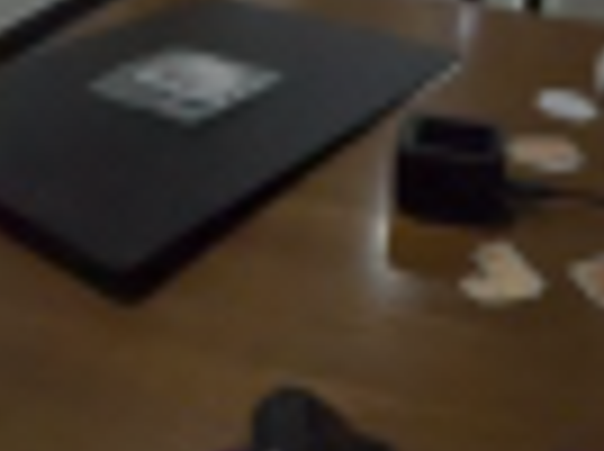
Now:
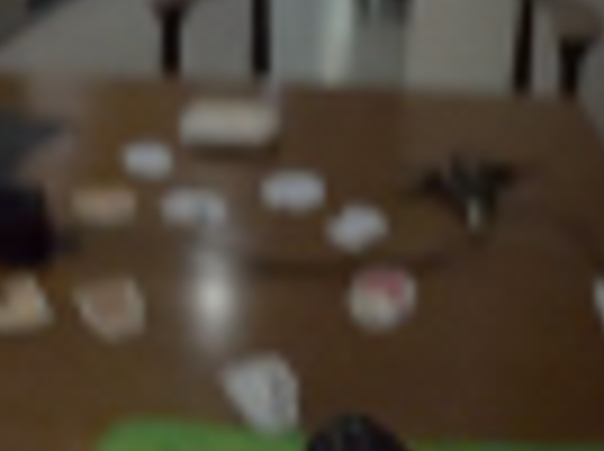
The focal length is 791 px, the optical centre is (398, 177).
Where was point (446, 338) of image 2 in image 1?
out of view
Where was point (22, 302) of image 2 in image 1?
[506, 273]
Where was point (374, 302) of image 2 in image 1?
out of view
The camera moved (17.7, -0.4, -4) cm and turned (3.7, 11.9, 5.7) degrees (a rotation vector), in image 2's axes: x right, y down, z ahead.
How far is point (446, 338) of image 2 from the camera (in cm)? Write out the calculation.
In image 1: out of view, so can't triangulate
Estimated depth ≈ 38.4 cm
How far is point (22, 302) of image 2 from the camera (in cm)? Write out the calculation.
In image 1: (506, 273)
Lens distortion: too large to triangulate
Estimated depth ≈ 37.7 cm
